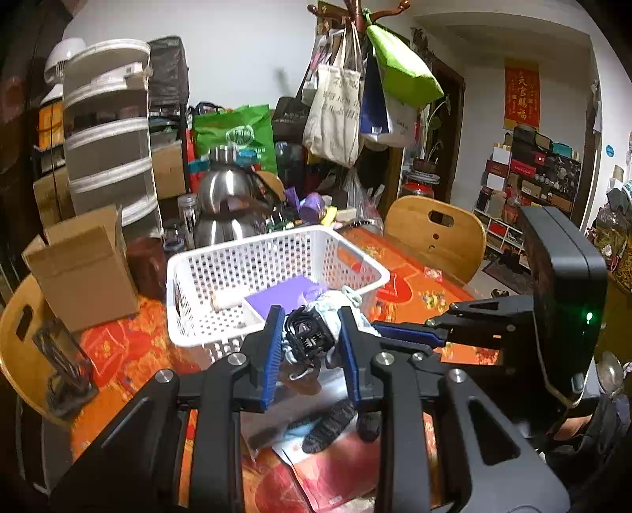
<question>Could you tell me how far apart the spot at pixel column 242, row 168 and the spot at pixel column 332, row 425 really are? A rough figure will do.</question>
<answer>18 inches</answer>
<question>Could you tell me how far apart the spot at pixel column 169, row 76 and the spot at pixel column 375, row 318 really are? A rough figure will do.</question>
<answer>43 inches</answer>
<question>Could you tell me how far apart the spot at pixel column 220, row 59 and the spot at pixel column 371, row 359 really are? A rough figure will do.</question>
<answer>61 inches</answer>
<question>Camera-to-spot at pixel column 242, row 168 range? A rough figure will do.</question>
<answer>18 inches</answer>
